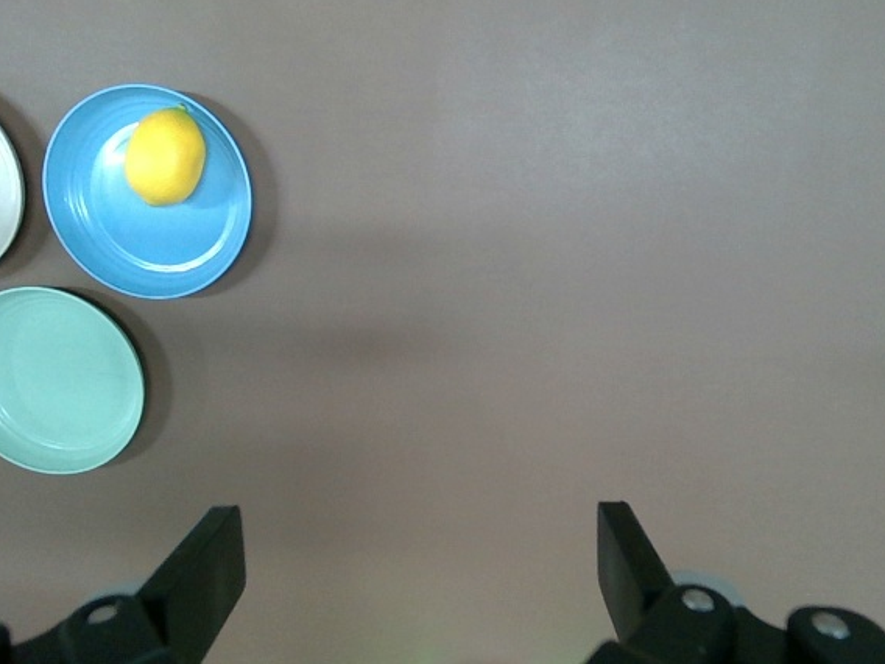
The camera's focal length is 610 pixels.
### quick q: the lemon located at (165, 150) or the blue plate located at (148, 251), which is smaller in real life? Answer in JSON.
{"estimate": "lemon"}

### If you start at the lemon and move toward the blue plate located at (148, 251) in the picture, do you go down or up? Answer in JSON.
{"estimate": "down"}

